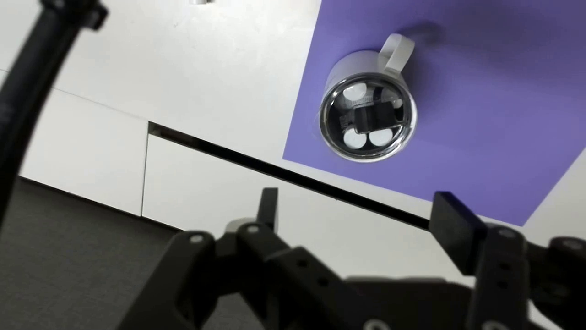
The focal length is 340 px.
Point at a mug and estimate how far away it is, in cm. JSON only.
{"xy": [367, 109], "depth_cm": 30.0}
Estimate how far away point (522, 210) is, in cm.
43.0
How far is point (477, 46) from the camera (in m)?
0.343
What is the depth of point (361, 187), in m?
0.449
